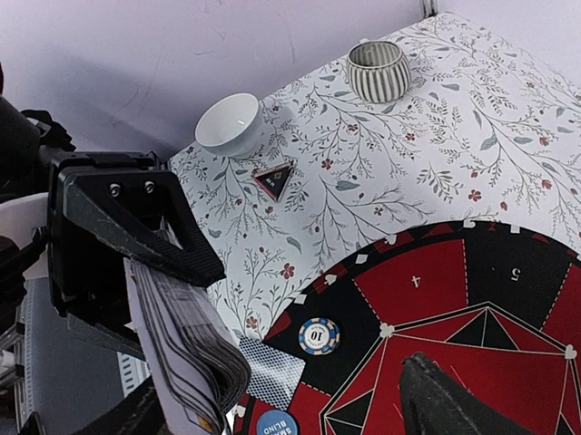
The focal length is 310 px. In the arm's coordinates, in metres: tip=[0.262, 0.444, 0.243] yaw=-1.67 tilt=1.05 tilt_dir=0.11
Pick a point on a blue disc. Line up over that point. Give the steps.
Blue disc: at (275, 421)
Going straight down, the gripper lands at: (374, 381)
Gap right in the picture ~ -0.107 m
Gap up in the picture ~ -0.039 m
Picture right, in the arm's axes = (cos(yaw), sin(yaw)) = (cos(-1.67), sin(-1.67)) = (-0.099, -0.995)
Picture up, in the arm's axes = (-sin(yaw), cos(yaw)) = (0.995, -0.099)
Move = gap right * picture right + gap up * picture up = -0.107 * (-0.099, -0.995) + (-0.039) * (0.995, -0.099) = (-0.028, 0.110) m
Target = tip + move = (0.262, 0.444) + (-0.028, 0.110) = (0.234, 0.554) m
Length of the move = sqrt((-0.028)**2 + 0.110**2) = 0.114 m
Lined up to begin with (within 0.02 m)? 0.114 >= 0.02, so no
